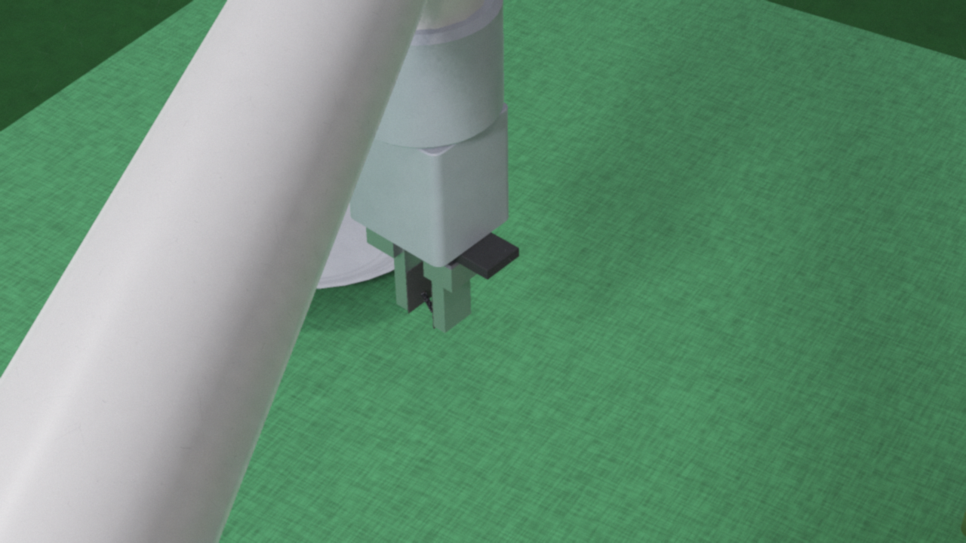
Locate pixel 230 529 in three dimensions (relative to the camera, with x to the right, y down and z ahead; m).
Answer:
(-0.132, 0.135, 0.948)

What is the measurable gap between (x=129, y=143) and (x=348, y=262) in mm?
204

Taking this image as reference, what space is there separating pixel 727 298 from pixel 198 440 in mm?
771

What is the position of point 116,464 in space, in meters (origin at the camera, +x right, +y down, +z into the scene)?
(-0.070, 0.037, 0.346)

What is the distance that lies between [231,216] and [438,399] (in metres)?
0.62

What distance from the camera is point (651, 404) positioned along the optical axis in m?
1.03

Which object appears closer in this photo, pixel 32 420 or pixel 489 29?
pixel 32 420

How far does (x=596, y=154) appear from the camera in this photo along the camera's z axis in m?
1.23

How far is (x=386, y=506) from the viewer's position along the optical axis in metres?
0.96

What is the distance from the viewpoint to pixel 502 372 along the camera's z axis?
105.0 cm

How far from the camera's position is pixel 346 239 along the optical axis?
114.0 centimetres

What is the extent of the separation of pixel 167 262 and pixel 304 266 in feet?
0.15

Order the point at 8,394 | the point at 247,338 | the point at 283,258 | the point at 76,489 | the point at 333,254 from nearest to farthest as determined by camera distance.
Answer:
the point at 76,489
the point at 8,394
the point at 247,338
the point at 283,258
the point at 333,254

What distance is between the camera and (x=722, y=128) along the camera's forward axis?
4.118 ft

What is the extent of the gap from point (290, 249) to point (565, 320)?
2.190ft

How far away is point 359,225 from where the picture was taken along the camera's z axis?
115.2 cm

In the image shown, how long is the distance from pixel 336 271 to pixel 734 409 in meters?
0.26

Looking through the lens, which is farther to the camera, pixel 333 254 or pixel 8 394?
pixel 333 254

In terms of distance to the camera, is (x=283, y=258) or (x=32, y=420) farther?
(x=283, y=258)

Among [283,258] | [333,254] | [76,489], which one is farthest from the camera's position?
[333,254]

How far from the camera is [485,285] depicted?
43.83 inches

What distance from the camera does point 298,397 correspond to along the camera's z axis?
103.0 cm

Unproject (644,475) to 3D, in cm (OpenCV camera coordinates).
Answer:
(8.8, 11.1, 98.7)
